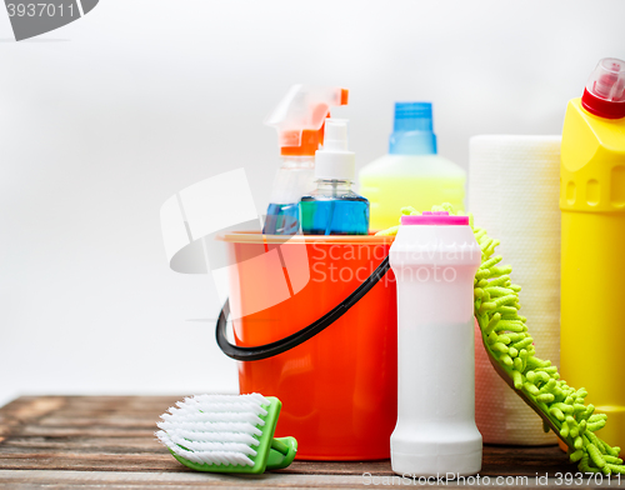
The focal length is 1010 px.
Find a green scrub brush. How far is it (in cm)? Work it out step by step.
Pixel: (226, 434)
Opposite edges: (156, 424), (296, 441)
Apparent size = √((296 - 156)² + (441 - 424)²) = 141 px
Physical size ≈ 11.6 cm
Distance = focal length · physical size / apparent size = 1010 · 11.6 / 141 = 83.1 cm
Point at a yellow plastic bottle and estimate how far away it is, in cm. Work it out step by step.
Pixel: (410, 170)
Opposite edges: (386, 228), (430, 104)
Apparent size = √((430 - 386)² + (228 - 104)²) = 132 px
Physical size ≈ 13.2 cm
Distance = focal length · physical size / apparent size = 1010 · 13.2 / 132 = 101.0 cm
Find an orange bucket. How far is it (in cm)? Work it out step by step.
Pixel: (333, 358)
Opposite edges: (293, 238), (355, 458)
Apparent size = √((355 - 293)² + (458 - 238)²) = 229 px
Physical size ≈ 20.0 cm
Distance = focal length · physical size / apparent size = 1010 · 20.0 / 229 = 88.2 cm
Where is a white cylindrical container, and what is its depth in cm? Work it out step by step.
Pixel: (436, 348)
Opposite edges: (434, 213), (434, 475)
Apparent size = 475 - 213 = 262 px
Physical size ≈ 21.4 cm
Distance = focal length · physical size / apparent size = 1010 · 21.4 / 262 = 82.5 cm
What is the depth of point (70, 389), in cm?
125.7
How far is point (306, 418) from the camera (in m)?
0.889
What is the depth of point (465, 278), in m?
0.824
